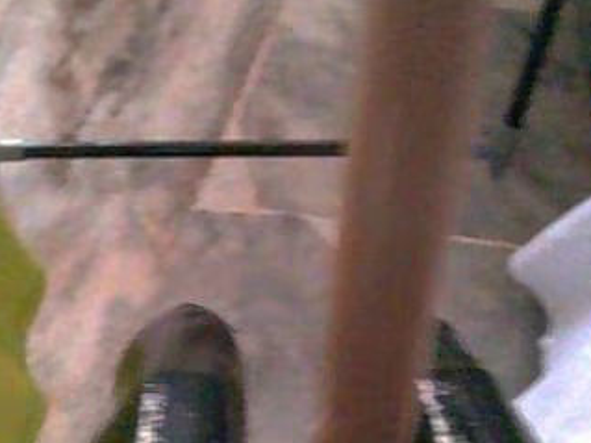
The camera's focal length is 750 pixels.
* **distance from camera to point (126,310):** 77.3cm
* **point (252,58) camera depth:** 89.6cm
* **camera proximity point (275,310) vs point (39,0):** Point (275,310)
